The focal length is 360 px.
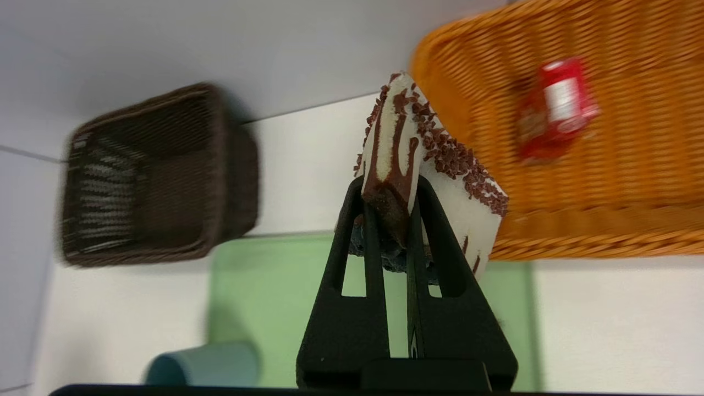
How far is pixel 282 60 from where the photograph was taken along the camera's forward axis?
1.193 feet

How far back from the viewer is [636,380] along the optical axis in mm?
273

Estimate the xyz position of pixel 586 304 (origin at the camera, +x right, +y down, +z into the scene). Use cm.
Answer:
(19.4, 8.7, 29.7)

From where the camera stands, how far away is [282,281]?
1.400 feet

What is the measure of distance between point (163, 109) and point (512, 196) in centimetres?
41.1

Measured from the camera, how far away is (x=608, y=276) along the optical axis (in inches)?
11.59

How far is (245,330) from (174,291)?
0.470 feet

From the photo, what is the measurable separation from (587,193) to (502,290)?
0.110m

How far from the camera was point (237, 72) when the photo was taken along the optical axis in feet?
1.272

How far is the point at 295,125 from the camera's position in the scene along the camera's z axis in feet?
1.543

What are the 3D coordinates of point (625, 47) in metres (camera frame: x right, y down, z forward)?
(0.220, -0.125, 0.287)

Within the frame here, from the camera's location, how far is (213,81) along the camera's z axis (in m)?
0.405

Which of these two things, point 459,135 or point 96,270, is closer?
point 459,135

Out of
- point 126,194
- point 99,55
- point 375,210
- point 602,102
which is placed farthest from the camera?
point 126,194

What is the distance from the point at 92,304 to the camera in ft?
1.892

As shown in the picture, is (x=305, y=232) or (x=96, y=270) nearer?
(x=305, y=232)

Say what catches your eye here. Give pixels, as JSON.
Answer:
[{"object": "cake", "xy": [434, 165]}]

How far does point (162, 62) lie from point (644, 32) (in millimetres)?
438
